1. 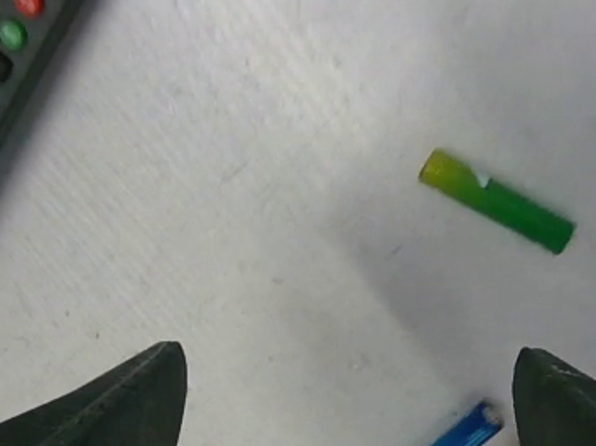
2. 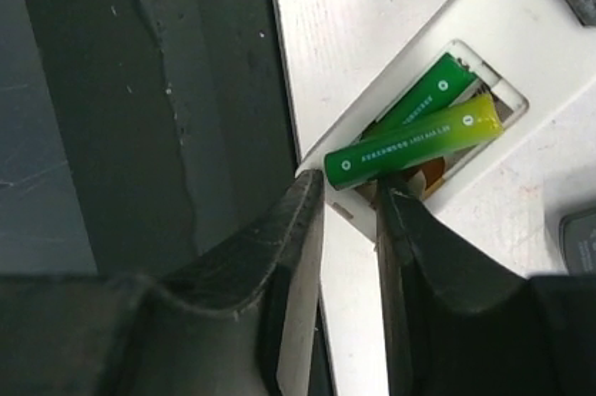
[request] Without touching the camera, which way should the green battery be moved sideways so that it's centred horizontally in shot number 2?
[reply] left
